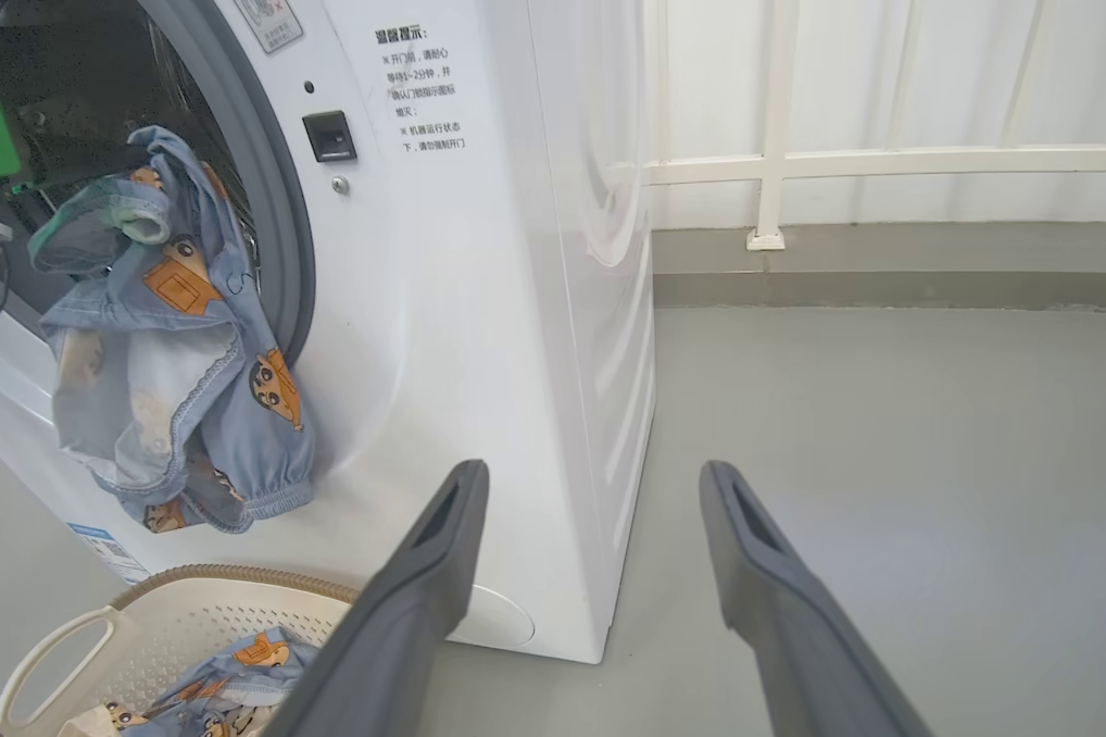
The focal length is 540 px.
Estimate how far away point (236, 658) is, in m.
0.460
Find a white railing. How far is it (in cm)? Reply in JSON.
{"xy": [915, 162], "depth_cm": 90.0}
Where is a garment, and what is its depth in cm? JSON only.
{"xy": [175, 358], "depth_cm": 31.8}
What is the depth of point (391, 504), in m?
0.388
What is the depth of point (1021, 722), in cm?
40.8
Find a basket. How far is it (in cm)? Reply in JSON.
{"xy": [206, 597], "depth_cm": 48.0}
